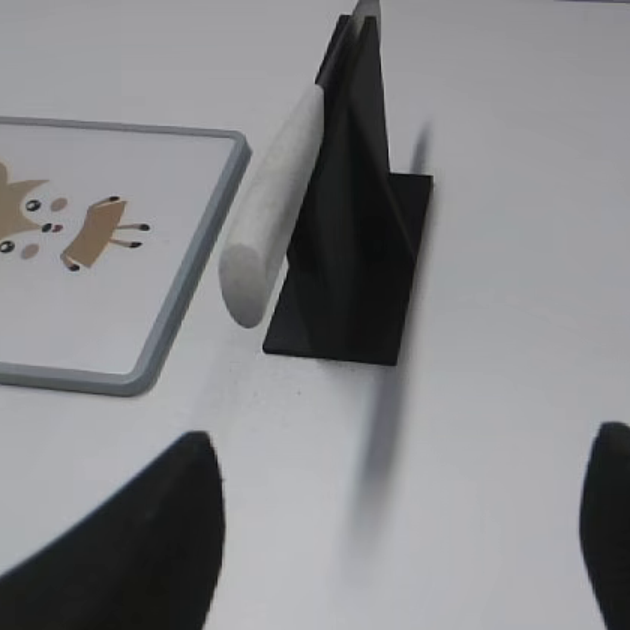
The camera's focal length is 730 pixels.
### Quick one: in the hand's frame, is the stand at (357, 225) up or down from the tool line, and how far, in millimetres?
Move 44 millimetres down.

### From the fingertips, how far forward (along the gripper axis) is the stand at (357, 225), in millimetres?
305 millimetres along the approach axis.

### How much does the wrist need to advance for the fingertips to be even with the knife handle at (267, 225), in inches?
6.9 inches more.

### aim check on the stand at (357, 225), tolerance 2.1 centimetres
No

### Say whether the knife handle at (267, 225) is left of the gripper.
Yes

